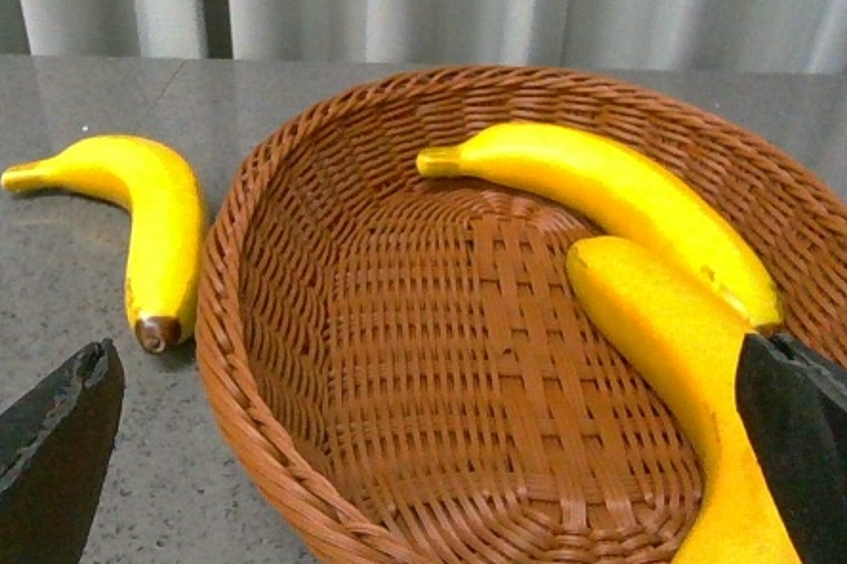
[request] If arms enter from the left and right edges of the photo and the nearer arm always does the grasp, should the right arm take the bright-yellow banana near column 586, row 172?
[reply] yes
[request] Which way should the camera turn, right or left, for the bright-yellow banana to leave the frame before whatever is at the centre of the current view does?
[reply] left
